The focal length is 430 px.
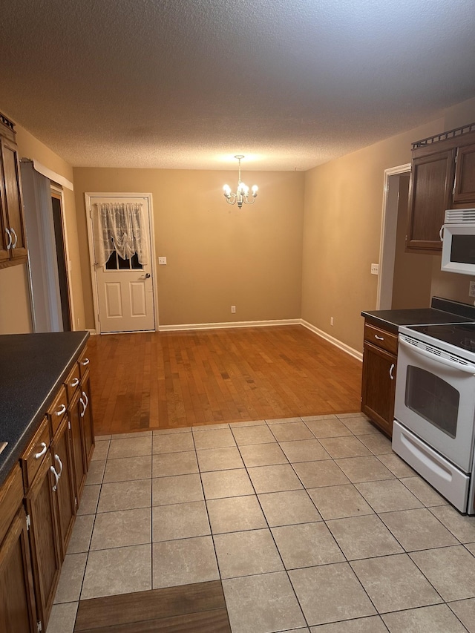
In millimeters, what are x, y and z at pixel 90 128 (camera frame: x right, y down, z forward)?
(-1292, -1653, 3771)

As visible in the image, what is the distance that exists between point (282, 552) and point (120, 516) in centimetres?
90

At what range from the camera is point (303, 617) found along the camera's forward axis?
1.72m

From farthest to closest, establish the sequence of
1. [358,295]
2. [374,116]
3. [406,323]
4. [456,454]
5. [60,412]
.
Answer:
[358,295] → [374,116] → [406,323] → [456,454] → [60,412]

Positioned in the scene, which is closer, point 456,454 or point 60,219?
point 456,454

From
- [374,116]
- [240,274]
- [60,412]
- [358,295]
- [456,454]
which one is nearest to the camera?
[60,412]

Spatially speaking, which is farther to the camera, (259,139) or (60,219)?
(60,219)

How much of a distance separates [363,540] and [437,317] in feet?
5.68

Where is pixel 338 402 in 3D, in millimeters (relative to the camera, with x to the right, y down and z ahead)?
(916, 778, 3887)

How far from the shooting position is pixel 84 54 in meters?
2.24

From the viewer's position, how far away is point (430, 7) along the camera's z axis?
5.90 ft

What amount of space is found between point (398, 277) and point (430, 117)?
89.5 inches

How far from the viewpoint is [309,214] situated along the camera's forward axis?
6582 mm

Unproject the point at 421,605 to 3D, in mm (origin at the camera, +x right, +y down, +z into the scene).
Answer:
(758, 1190, 1769)

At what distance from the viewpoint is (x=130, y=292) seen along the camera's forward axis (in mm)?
6512

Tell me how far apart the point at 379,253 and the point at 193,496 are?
10.6 feet

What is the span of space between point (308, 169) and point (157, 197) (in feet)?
7.53

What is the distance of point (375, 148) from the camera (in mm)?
4570

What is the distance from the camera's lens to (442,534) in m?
2.20

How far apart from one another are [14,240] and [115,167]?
13.6 ft

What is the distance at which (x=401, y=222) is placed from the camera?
532 cm

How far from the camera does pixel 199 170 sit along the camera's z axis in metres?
6.37

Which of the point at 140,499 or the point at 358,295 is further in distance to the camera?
the point at 358,295
